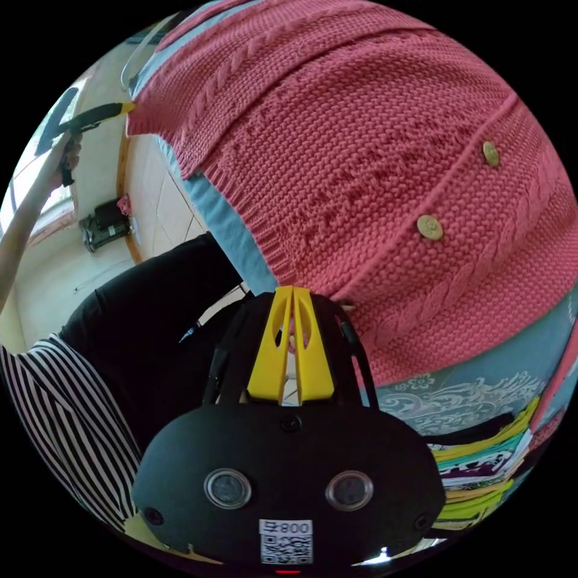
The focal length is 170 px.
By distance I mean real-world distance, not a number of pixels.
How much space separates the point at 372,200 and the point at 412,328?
0.348ft

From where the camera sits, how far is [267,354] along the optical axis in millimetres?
72

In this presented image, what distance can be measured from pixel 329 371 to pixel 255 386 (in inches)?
1.25

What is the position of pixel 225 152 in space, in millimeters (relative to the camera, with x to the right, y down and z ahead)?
(-66, -141, 124)

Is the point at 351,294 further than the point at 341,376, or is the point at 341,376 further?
the point at 351,294

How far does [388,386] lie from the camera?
18.0 cm

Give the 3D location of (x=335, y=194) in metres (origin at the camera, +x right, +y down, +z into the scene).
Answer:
(0.031, -0.072, 0.107)

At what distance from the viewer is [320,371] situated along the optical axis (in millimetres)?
67

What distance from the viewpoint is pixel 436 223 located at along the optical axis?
0.073 m

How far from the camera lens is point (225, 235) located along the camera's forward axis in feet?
0.599

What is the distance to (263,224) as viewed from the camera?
146mm

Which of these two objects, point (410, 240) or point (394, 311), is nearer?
point (410, 240)

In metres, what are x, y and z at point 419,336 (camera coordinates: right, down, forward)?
(0.110, 0.037, 0.118)

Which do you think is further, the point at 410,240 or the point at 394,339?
the point at 394,339

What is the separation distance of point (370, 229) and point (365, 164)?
0.155 feet

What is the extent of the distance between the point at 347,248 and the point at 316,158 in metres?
0.074

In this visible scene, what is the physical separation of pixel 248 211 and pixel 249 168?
0.042 metres

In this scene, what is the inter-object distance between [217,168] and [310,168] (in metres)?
0.108

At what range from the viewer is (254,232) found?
0.502 feet

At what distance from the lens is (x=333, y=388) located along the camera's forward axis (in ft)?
0.200

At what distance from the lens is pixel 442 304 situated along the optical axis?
9.7 centimetres
